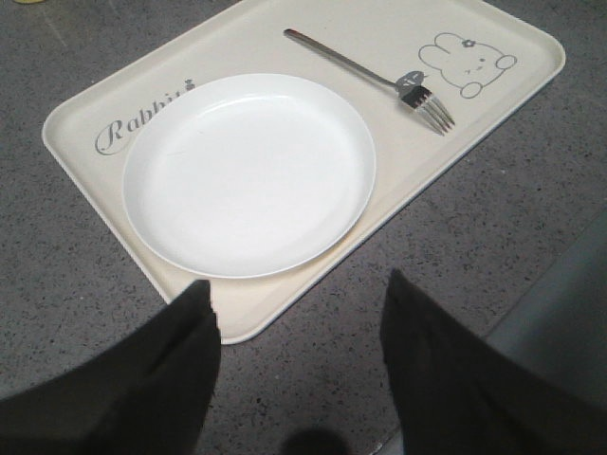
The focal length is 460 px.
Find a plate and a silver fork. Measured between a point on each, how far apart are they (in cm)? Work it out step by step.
Plate: at (249, 174), depth ≈ 35.3 cm
Silver fork: at (413, 95), depth ≈ 36.8 cm
Difference across the image ≈ 14.3 cm
Depth difference = 36.8 − 35.3 = 1.5 cm
Total distance = √(difference across the image² + depth difference²) = √(14.3² + 1.5²) = 14.4 cm
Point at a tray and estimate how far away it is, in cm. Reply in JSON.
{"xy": [441, 38], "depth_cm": 42.5}
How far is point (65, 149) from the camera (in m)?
0.380
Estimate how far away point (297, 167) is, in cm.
35.4
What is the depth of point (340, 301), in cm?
29.9
